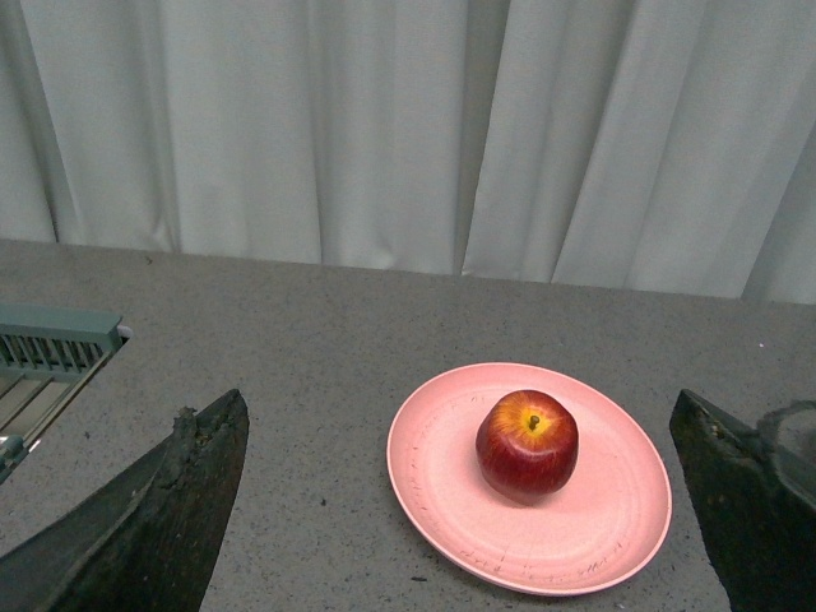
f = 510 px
Must the plate at column 612, row 523 go left or right to be in the horizontal centre of the picture?
left

hand right of the apple? Return a boolean.
False

Which vertical direction, in this photo, should the gripper move to close the distance between itself and the plate at column 612, row 523?
down

